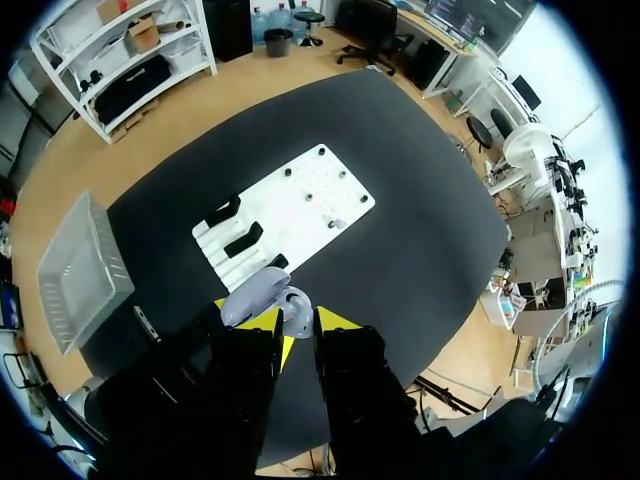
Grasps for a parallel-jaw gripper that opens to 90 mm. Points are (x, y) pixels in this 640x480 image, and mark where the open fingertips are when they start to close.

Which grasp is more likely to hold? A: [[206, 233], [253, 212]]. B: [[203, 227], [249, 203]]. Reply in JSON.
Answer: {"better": "B", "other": "slips"}

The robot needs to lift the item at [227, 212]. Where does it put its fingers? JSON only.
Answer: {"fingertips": [[219, 205], [232, 224]]}

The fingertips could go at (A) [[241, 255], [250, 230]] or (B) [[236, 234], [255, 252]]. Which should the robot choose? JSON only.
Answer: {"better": "B", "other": "too_narrow"}

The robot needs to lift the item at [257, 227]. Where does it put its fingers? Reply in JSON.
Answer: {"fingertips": [[238, 232], [253, 253]]}

